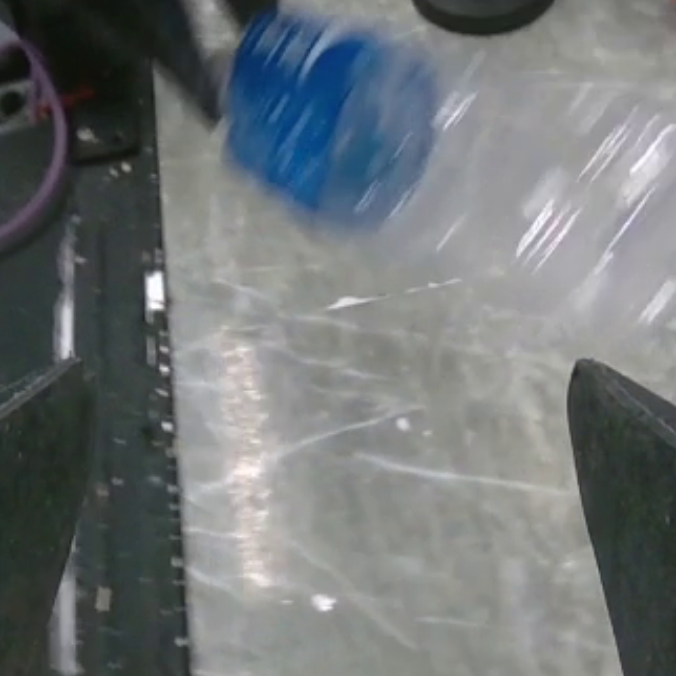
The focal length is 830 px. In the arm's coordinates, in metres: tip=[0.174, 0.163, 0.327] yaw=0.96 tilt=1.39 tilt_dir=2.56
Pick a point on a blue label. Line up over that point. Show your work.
Blue label: at (332, 106)
Spot straight below the gripper: (446, 617)
Error right in the picture ≈ -0.016 m
Error up in the picture ≈ 0.127 m
Picture right, in the arm's axes = (cos(yaw), sin(yaw)) = (cos(0.96), sin(0.96)) = (0.574, 0.819)
Picture up, in the arm's axes = (-sin(yaw), cos(yaw)) = (-0.819, 0.574)
Move = error right × picture right + error up × picture up = -0.016 × (0.574, 0.819) + 0.127 × (-0.819, 0.574) = (-0.113, 0.060) m
Goal = tip + move = (0.174, 0.163) + (-0.113, 0.060) = (0.061, 0.223) m
Length of the move = √((-0.113)² + 0.060²) = 0.128 m
Lined up already (within 0.02 m)? 0.128 ≥ 0.02, so no
